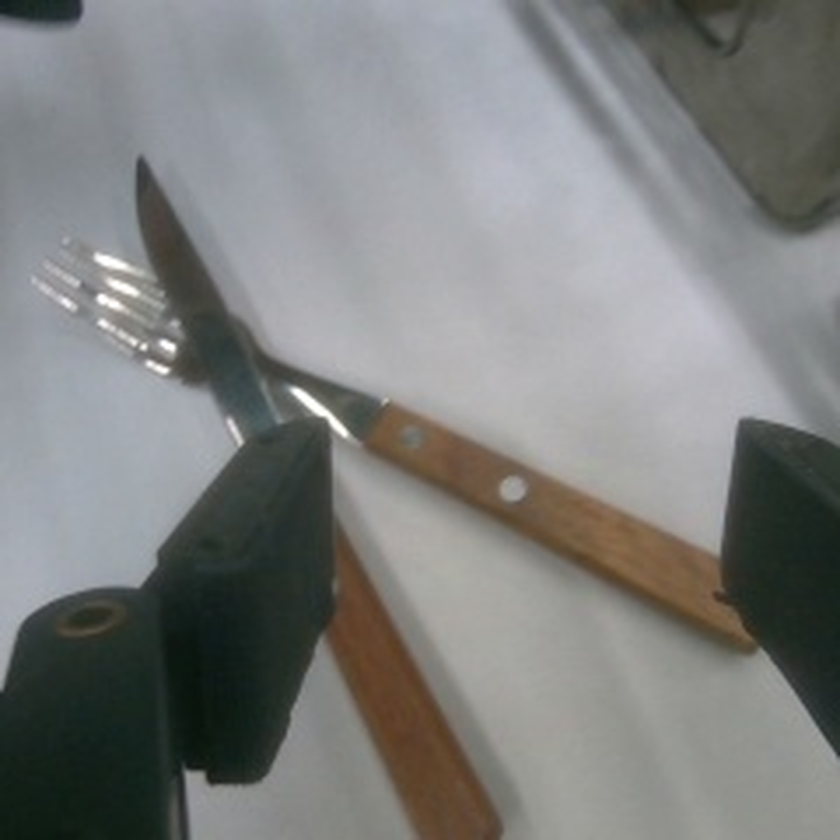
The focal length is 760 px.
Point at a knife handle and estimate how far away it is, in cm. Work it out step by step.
Location: (666, 568)
Edges: (557, 549), (585, 496)
Size in pixels = sqrt((585 - 557)**2 + (549 - 496)**2) = 60 px
Real size ~ 1.3 cm
Depth = focal length * real size / size in pixels = 760 * 1.3 / 60 = 16.5 cm
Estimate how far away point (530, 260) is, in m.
0.206
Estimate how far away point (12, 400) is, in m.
0.210
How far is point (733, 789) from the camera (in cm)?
15.6
